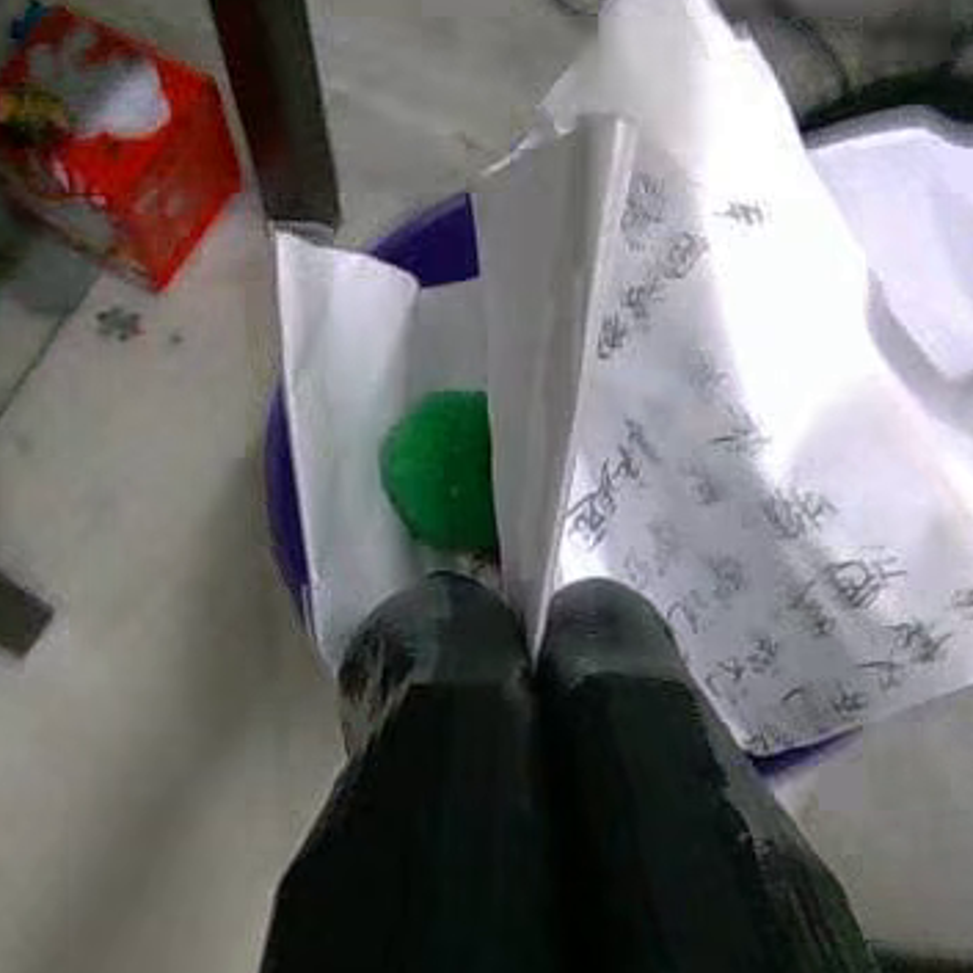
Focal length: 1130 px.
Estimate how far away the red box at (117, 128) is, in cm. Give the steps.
Real size ≈ 14.5 cm
Edge pixels: (51, 228), (166, 56)
Apparent size = √((166 - 51)² + (228 - 56)²) = 207 px
Distance = focal length · real size / apparent size = 1130 · 14.5 / 207 = 79.2 cm
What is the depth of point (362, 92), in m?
0.875
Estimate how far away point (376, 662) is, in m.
0.089
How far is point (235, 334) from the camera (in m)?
0.826
